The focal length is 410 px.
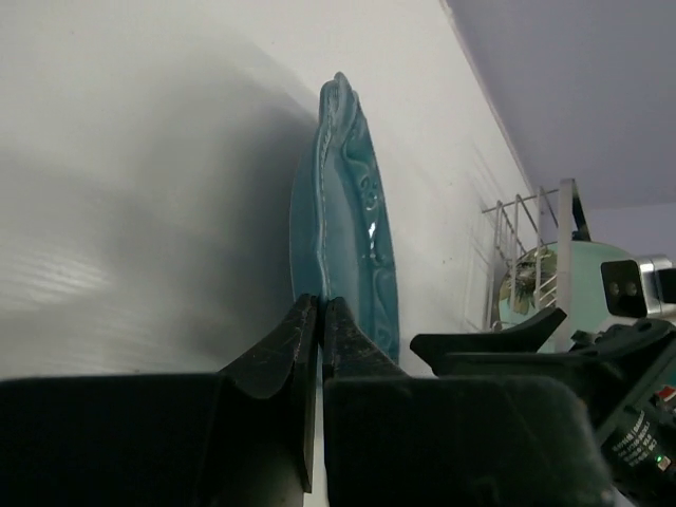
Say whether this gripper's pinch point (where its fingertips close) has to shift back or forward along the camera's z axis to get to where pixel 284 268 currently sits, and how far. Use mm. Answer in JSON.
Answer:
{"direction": "forward", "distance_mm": 99}

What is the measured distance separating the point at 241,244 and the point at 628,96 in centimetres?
63.2

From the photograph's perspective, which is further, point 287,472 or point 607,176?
point 607,176

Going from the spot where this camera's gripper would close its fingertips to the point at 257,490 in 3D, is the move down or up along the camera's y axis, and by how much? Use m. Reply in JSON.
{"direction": "down", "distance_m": 0.019}

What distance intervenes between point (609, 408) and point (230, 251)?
0.695 feet

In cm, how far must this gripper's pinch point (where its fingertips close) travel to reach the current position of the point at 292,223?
3.5

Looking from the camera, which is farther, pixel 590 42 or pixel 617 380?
pixel 590 42

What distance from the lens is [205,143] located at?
0.682ft

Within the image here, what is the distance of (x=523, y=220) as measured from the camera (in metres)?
0.738

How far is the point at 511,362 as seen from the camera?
8.70 inches

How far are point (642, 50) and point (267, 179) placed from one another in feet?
1.809

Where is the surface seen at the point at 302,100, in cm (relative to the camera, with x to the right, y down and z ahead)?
(-2.5, -10.4, 27.0)

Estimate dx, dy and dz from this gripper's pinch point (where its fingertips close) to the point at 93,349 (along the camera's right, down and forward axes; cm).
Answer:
(-9.1, 1.9, 1.1)

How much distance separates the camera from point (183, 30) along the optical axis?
201mm

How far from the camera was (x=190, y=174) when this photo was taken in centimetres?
20.0

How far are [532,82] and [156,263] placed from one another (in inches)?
23.88

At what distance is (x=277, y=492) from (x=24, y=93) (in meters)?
0.162

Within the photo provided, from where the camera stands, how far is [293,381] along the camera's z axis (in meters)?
0.085

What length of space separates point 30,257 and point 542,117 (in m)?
0.706

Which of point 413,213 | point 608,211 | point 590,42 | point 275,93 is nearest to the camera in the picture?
point 275,93

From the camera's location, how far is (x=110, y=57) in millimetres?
172

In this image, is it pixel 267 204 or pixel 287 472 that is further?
pixel 267 204

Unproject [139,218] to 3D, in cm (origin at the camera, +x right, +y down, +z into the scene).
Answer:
(-8.7, -1.8, 17.9)

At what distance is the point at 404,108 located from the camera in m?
0.386

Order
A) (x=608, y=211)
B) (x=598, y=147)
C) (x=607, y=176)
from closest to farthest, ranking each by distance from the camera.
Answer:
(x=598, y=147) → (x=607, y=176) → (x=608, y=211)

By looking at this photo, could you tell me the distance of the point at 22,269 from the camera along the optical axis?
14.4cm

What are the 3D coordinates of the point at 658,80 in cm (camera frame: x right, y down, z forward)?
(43.1, -24.3, 55.5)
